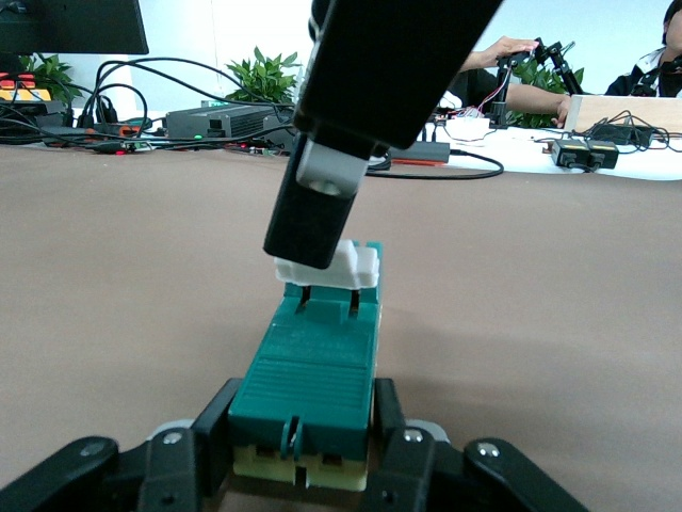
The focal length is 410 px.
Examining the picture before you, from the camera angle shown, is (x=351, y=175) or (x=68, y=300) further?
(x=68, y=300)

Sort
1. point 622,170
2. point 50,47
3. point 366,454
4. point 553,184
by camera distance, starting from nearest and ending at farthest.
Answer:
point 366,454, point 553,184, point 622,170, point 50,47

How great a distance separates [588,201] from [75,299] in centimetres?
49.3

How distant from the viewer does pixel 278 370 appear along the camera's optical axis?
0.472 feet

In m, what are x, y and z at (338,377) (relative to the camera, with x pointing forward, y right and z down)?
(0.142, -0.002, 0.040)

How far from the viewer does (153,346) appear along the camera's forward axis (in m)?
0.203

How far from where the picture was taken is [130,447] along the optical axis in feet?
0.490

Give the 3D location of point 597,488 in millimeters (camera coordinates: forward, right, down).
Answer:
(139, 86, 77)

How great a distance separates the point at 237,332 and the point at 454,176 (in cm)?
40.3

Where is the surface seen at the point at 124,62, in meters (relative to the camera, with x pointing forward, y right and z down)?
(0.726, -0.390, -0.352)

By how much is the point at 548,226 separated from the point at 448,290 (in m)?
0.176

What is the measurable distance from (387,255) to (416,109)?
204 mm

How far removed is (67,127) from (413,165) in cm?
59.1

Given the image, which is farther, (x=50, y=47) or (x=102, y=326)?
(x=50, y=47)

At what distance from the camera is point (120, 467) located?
0.349 feet

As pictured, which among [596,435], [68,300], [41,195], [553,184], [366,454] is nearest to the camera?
[366,454]

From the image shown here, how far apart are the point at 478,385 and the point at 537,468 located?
8.6 centimetres

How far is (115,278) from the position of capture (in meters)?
0.266

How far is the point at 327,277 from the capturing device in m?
0.162

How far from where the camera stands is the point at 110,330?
215 mm

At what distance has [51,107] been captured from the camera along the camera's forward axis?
83.4 centimetres

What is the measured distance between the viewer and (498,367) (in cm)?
19.5

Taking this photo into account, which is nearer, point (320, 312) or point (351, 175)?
point (351, 175)
